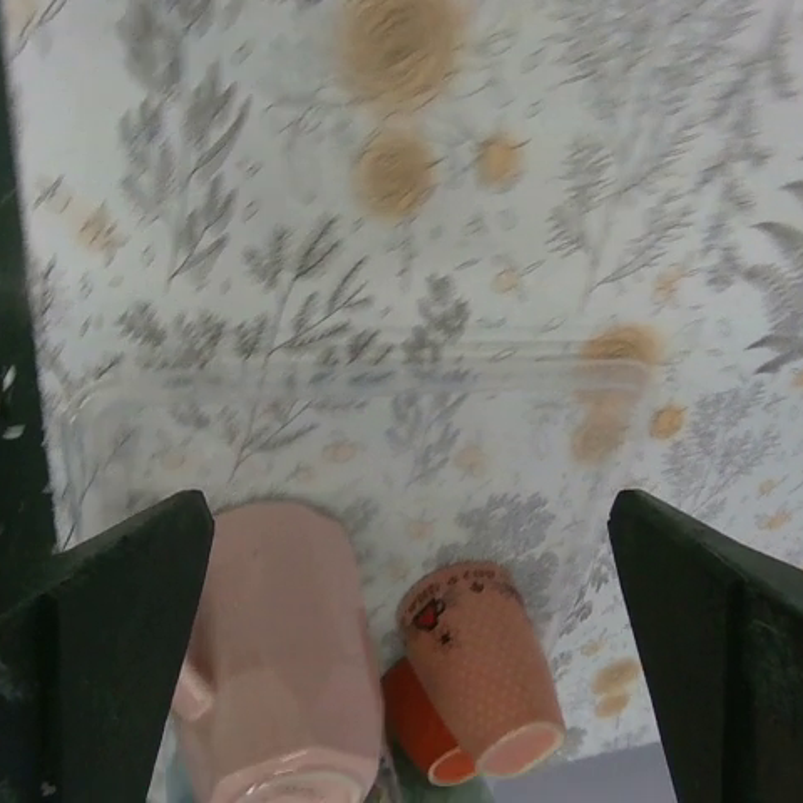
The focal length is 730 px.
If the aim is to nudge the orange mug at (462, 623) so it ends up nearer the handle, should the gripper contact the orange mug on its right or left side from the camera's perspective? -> right
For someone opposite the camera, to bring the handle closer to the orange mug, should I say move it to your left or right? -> left
